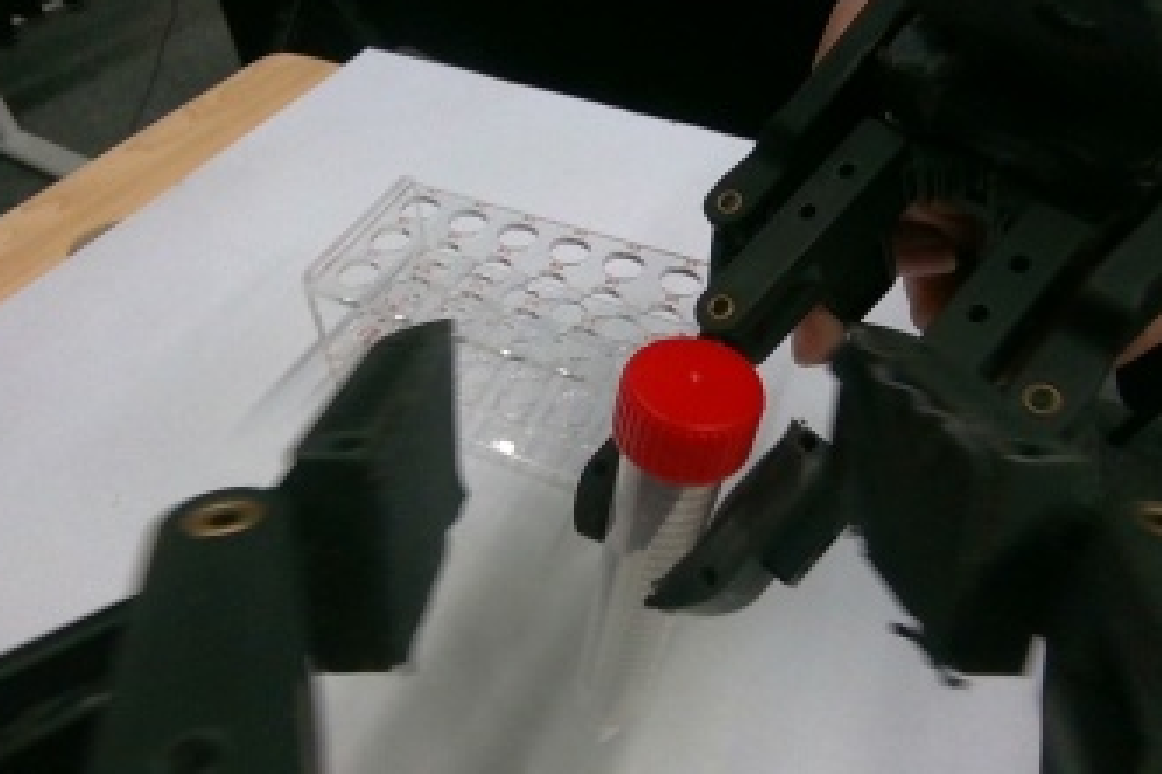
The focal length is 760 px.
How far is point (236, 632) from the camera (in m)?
0.056
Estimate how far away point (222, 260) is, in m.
0.416
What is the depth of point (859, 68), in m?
0.147
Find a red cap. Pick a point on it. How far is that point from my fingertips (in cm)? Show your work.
Where the fingertips would meet: pixel (641, 405), depth ≈ 11.4 cm
Red cap: pixel (687, 415), depth ≈ 10.3 cm
Ahead = object depth - fingertip depth = 10.3 - 11.4 = -1.1 cm
Right of the fingertips ≈ 0.5 cm
Down from the fingertips ≈ 0.1 cm
Total distance = √(ahead² + right² + down²) = √((-1.1)² + 0.5² + 0.1²) = 1.2 cm
